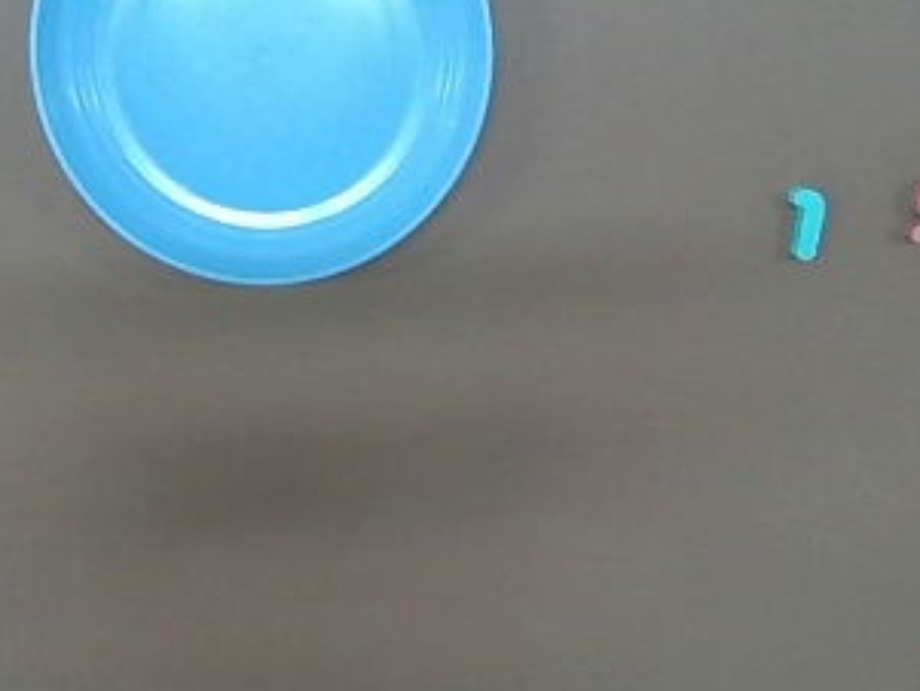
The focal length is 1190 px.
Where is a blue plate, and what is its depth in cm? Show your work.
Location: (261, 10)
Edge pixels: (32, 50), (490, 50)
Size in the image = 490 - 32 = 458 px
Physical size: about 19.6 cm
Distance from the camera = focal length * physical size / size in the image = 1190 * 19.6 / 458 = 50.9 cm
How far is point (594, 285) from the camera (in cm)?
55.0
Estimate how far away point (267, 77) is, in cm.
52.4
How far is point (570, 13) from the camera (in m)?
0.523
